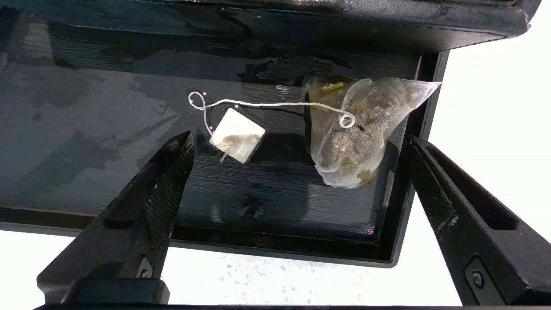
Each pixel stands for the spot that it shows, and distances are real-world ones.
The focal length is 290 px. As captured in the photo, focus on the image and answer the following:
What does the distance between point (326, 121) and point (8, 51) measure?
0.151 m

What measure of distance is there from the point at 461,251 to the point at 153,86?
0.463 feet

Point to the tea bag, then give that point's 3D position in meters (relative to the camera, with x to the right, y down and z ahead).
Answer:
(359, 132), at (0.035, -0.010, 0.119)

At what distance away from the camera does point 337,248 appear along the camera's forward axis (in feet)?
0.520

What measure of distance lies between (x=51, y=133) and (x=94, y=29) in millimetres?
57

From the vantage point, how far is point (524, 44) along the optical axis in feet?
0.464

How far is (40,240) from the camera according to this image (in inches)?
6.35

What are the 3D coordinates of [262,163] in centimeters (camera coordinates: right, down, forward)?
(-0.7, 0.5, 14.9)

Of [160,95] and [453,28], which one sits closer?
[453,28]

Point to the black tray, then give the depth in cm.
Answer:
(302, 255), 15.3 cm

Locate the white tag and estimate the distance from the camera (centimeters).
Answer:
(237, 134), 14.4 centimeters

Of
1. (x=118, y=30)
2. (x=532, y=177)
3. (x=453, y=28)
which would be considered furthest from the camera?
(x=532, y=177)

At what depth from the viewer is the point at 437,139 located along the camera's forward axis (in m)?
0.154

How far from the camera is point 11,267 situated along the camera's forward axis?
0.541 feet

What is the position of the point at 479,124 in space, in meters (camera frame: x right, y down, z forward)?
(0.111, -0.017, 0.152)

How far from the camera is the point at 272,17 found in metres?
0.087

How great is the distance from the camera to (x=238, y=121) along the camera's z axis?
142 millimetres

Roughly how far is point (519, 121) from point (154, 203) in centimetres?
18.4

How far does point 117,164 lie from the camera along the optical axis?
0.485 feet

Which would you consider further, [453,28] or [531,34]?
[531,34]
